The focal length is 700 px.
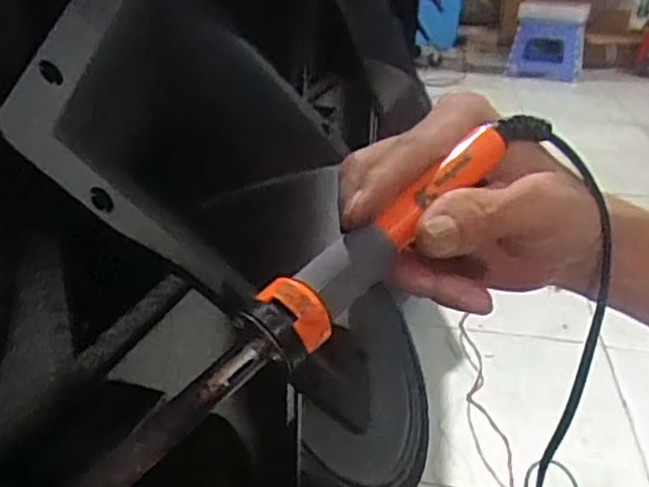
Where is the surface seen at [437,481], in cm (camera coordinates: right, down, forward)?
(14.1, 29.9, 88.2)

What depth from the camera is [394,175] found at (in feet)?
0.816

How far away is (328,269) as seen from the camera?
230mm

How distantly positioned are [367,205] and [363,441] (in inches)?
21.40

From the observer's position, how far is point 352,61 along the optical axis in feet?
2.492

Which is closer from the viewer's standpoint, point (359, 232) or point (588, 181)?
point (359, 232)

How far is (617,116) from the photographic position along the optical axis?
7.639 feet

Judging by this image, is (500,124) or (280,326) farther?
(500,124)

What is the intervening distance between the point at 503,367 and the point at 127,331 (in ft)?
2.321

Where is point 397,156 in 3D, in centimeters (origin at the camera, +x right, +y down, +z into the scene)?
(2.6, -3.1, 25.2)

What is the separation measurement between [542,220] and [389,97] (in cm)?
64.1

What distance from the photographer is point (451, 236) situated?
0.237 metres

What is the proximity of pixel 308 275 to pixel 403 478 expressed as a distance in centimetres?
57.8

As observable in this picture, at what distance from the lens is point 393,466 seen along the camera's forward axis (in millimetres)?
747

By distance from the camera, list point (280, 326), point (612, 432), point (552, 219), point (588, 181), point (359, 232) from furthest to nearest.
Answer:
point (612, 432) > point (588, 181) > point (552, 219) > point (359, 232) > point (280, 326)

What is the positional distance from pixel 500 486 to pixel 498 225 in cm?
70.8

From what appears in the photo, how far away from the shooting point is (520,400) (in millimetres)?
936

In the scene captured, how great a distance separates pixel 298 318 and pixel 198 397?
0.039 metres

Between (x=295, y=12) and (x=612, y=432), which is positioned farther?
(x=612, y=432)

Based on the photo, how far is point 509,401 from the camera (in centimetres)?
93.3

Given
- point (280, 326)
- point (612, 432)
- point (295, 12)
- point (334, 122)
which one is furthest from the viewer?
point (612, 432)

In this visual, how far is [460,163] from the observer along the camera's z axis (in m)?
0.263

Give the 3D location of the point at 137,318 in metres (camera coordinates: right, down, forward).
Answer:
(-0.080, 0.032, 0.296)
